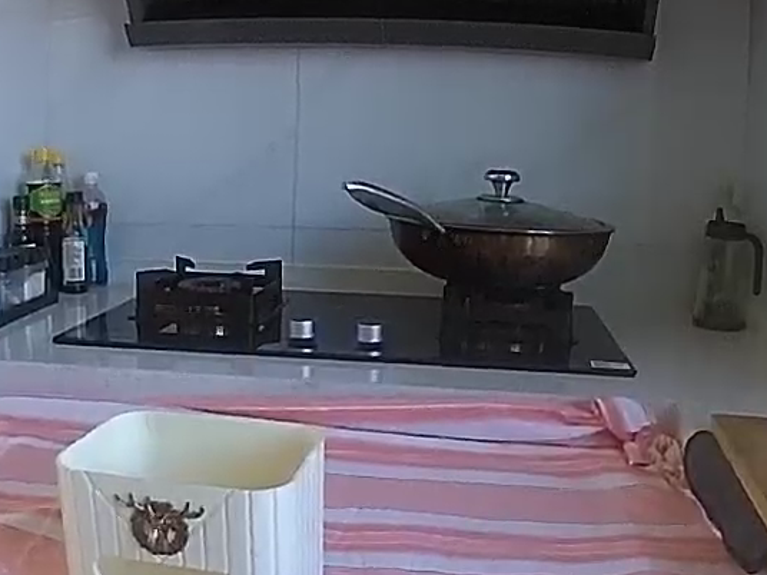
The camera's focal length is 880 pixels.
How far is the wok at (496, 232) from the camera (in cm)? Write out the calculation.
Real size: about 28.5 cm
Endpoints: (394, 241), (604, 223)
Size in the image = sqrt((604 - 394)^2 + (241 - 223)^2) = 211 px
Depth = focal length * real size / size in the image = 880 * 28.5 / 211 = 118.9 cm
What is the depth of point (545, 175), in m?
1.455
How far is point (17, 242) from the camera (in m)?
1.364
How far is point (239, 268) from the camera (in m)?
1.407
